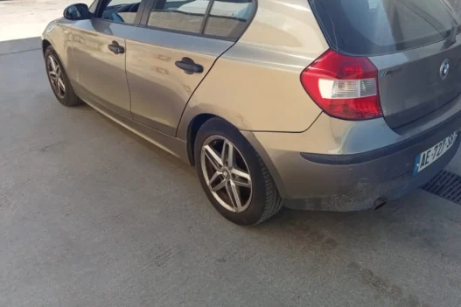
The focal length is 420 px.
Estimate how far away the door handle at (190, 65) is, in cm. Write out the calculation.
Opposite edges: (179, 60), (200, 73)
Actual size ~ 13.9 cm
Size in the image = sqrt((200 - 179)**2 + (73 - 60)**2) = 25 px
Distance = focal length * actual size / size in the image = 420 * 13.9 / 25 = 233.5 cm
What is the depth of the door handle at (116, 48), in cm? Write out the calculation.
Opposite edges: (110, 43), (123, 53)
Actual size ~ 11.0 cm
Size in the image = sqrt((123 - 110)**2 + (53 - 43)**2) = 16 px
Distance = focal length * actual size / size in the image = 420 * 11.0 / 16 = 288.8 cm
